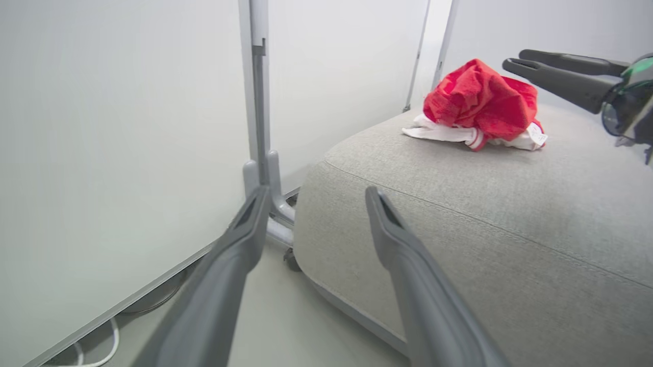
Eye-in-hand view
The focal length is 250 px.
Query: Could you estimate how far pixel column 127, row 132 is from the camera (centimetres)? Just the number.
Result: 36.6
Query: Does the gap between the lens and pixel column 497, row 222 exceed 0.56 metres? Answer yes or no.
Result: No.
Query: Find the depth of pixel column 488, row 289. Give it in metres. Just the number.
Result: 0.264
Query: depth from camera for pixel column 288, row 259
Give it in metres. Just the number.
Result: 0.616
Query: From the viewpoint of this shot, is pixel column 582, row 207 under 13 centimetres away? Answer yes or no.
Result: No.
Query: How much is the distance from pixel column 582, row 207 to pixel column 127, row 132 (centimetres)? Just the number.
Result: 60.0
